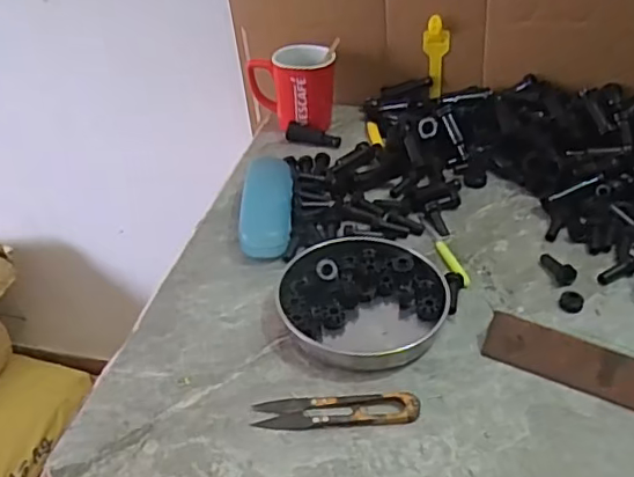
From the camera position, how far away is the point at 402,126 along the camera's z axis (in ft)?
2.557

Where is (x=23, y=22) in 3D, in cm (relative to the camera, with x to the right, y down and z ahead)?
(-46.8, -34.4, 103.4)

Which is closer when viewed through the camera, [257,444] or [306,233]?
[257,444]

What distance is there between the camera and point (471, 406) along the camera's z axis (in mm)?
477

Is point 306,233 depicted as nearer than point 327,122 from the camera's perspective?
Yes

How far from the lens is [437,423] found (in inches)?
18.30

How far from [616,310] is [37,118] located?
3.168 feet

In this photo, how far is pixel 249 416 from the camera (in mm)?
469

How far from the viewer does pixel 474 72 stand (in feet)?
2.756

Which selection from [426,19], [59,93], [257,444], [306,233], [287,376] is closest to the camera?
[257,444]

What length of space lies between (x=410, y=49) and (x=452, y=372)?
1.593 feet

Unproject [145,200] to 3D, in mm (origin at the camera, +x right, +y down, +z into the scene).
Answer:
(-301, -66, 1137)

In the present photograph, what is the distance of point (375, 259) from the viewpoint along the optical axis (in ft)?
1.906

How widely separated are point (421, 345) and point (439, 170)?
0.916ft

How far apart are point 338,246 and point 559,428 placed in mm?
239

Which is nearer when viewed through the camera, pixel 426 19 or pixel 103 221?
pixel 426 19

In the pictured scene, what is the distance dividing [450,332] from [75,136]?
82.5cm

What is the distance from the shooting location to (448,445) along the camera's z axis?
1.474 ft

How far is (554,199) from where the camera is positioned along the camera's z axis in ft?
2.208

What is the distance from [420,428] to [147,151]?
31.55 inches

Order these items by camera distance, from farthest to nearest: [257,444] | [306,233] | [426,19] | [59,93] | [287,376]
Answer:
[59,93]
[426,19]
[306,233]
[287,376]
[257,444]

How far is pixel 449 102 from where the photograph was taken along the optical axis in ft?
2.509

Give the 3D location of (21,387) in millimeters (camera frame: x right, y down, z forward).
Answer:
(-626, 315, 1372)
